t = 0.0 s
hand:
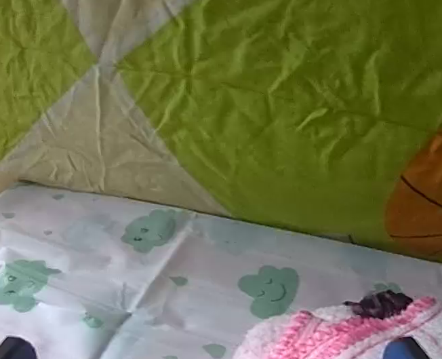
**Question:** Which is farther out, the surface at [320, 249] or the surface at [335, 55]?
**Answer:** the surface at [320, 249]

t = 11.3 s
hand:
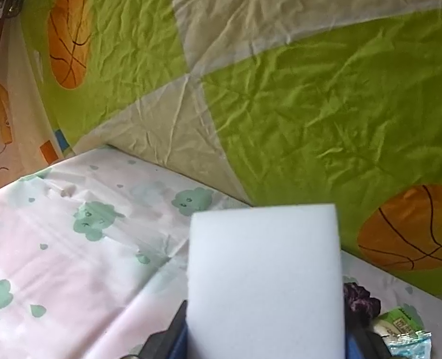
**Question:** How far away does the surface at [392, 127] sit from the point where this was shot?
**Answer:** around 249 millimeters

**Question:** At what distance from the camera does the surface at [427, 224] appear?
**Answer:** around 267 millimeters

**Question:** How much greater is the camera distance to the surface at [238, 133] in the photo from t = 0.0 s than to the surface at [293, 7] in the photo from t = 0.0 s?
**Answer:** around 50 millimeters

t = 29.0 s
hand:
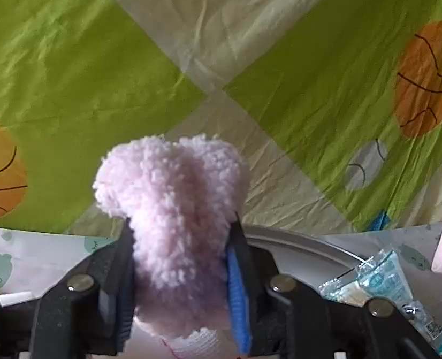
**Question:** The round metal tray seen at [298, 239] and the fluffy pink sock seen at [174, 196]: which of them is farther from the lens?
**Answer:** the round metal tray

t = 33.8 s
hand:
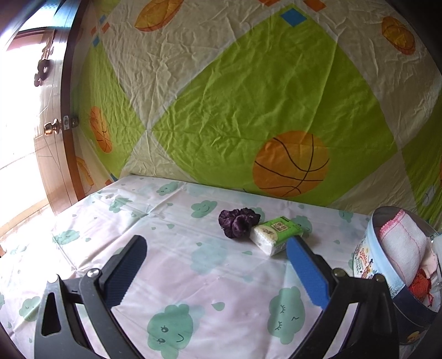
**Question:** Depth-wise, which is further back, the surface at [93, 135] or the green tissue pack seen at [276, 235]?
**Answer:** the surface at [93, 135]

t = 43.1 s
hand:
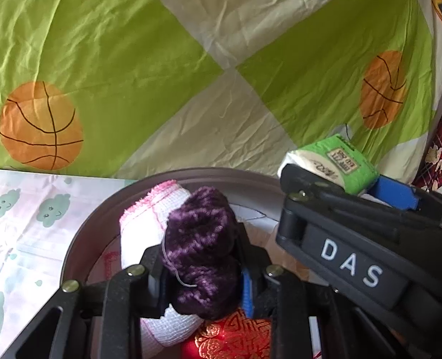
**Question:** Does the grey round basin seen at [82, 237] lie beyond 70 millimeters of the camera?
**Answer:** yep

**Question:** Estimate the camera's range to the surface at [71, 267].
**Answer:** around 112 millimeters

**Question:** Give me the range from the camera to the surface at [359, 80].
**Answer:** around 282 millimeters

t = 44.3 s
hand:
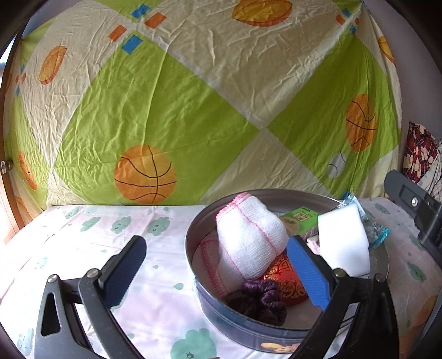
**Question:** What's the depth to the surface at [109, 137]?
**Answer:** around 291 millimeters

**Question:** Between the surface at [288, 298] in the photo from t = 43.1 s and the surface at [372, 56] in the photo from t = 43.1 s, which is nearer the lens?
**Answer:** the surface at [288, 298] in the photo from t = 43.1 s

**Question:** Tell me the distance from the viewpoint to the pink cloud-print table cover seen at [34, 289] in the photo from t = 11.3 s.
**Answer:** around 176 millimeters

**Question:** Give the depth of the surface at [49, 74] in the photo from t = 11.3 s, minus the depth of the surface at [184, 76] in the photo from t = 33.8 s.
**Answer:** 153 millimeters

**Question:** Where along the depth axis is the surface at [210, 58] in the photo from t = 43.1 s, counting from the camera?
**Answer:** around 221 millimeters

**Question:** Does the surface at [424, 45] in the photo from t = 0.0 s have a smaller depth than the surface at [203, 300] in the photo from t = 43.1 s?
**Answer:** nope

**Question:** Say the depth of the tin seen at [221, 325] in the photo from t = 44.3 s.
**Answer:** around 118 millimeters

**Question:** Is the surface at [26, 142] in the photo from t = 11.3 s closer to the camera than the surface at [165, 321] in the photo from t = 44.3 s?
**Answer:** nope

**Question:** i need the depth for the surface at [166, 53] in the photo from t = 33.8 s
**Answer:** around 257 millimeters

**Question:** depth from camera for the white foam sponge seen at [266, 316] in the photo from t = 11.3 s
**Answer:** around 89 millimeters

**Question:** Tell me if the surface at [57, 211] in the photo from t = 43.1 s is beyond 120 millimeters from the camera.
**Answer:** yep

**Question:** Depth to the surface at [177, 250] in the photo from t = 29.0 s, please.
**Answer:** around 93 millimeters

